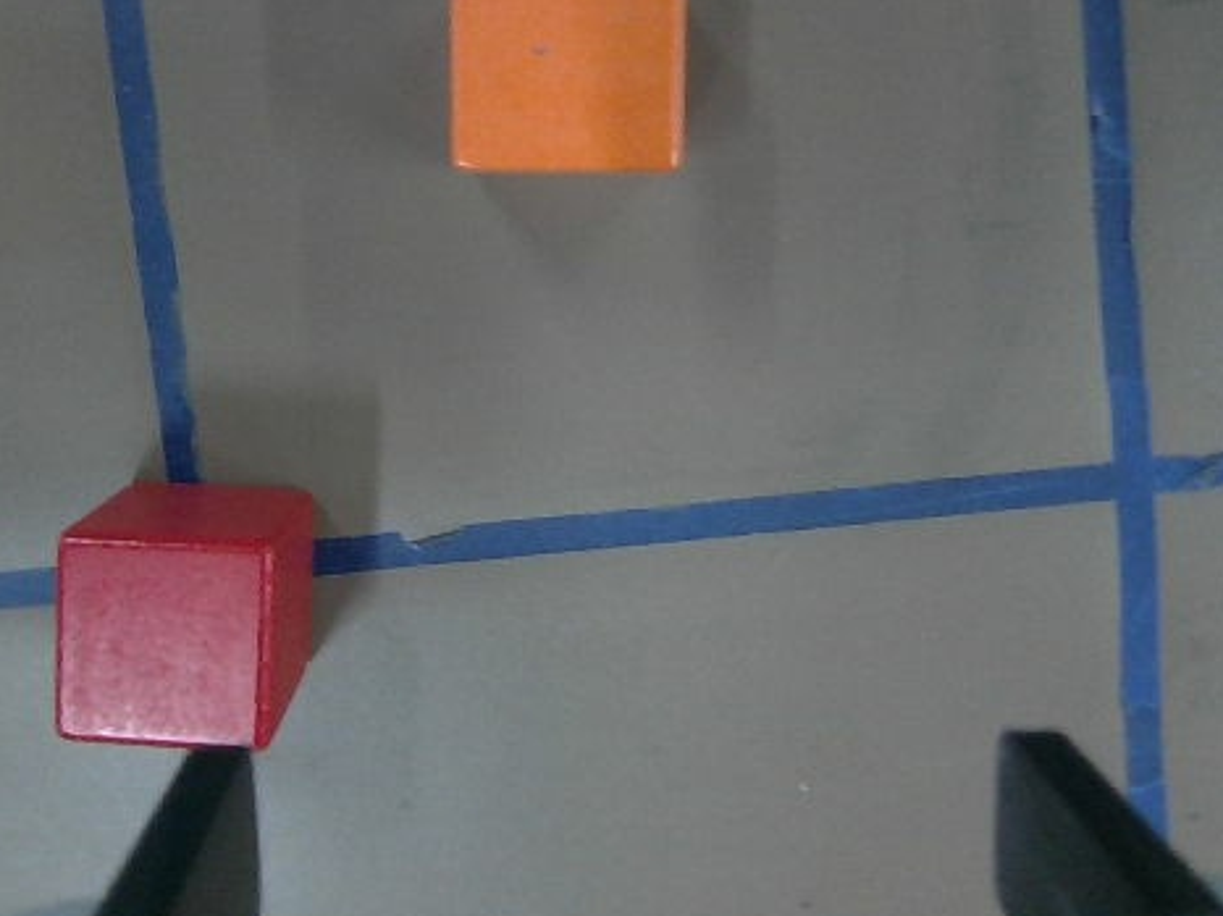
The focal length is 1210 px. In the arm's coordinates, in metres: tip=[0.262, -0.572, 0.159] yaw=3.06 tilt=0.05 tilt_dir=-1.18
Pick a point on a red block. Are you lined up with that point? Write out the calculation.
Red block: at (187, 576)
Spot straight below the gripper: (589, 518)
Offset right in the image ≈ -0.090 m
Offset up in the image ≈ 0.000 m
Image right, in the arm's axes = (cos(yaw), sin(yaw)) = (cos(3.06), sin(3.06)) = (-0.997, 0.082)
Image up, in the arm's axes = (-sin(yaw), cos(yaw)) = (-0.082, -0.997)
Move = offset right × image right + offset up × image up = -0.090 × (-0.997, 0.082) + 0.000 × (-0.082, -0.997) = (0.090, -0.007) m
Target = tip + move = (0.262, -0.572) + (0.090, -0.007) = (0.352, -0.579) m
Length of the move = √(0.090² + (-0.007)²) = 0.090 m
Lined up (within 0.02 m)? 0.090 ≥ 0.02, so no
